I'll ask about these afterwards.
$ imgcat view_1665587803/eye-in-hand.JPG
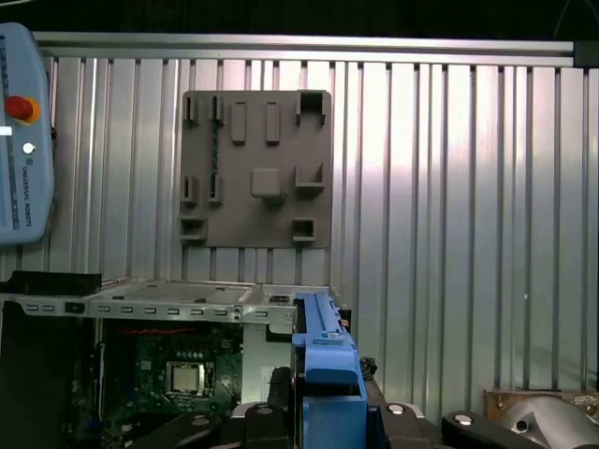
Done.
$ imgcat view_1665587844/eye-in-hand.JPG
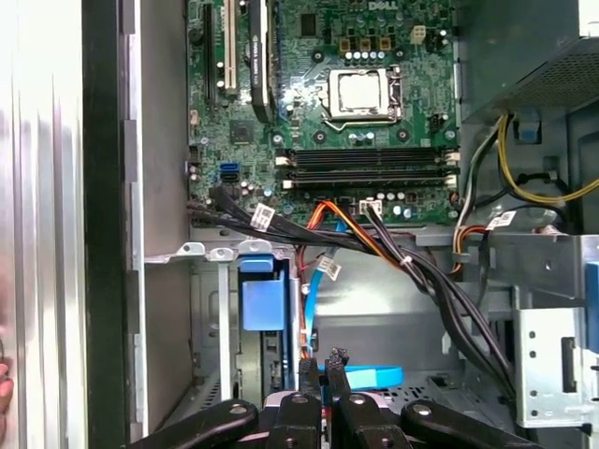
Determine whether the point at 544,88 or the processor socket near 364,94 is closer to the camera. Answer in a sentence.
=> Between the point at 544,88 and the processor socket near 364,94, the lens is nearest to the point at 544,88.
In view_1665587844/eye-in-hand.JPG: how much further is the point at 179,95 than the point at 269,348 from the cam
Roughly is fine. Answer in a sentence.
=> The range offset of the point at 179,95 beyond the point at 269,348 is 0.12 m.
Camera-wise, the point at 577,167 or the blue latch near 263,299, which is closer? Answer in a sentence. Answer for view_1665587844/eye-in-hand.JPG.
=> In the depth comparison of the point at 577,167 and the blue latch near 263,299, the closer one is the blue latch near 263,299.
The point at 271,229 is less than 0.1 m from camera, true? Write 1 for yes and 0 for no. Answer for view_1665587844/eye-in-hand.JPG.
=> 0
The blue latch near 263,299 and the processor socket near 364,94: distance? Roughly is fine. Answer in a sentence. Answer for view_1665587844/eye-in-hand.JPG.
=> The blue latch near 263,299 and the processor socket near 364,94 are 0.22 m apart.
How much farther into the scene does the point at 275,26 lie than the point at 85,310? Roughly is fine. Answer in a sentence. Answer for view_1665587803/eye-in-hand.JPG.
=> Along the optical axis, the point at 275,26 is offset behind the point at 85,310 by 0.98 m.
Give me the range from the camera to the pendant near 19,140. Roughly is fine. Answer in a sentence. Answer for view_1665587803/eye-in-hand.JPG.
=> The photo places the pendant near 19,140 at a depth of 0.48 m.
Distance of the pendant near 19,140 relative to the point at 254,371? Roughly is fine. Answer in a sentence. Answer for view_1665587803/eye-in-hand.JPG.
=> A string stretched from the point at 254,371 to the pendant near 19,140 would measure 0.43 m.
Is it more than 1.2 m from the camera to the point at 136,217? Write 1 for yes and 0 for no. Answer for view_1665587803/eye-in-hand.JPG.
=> 0
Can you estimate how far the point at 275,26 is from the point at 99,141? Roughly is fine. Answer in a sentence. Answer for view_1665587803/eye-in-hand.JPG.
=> distance from the point at 99,141 to the point at 275,26 is roughly 1.03 m
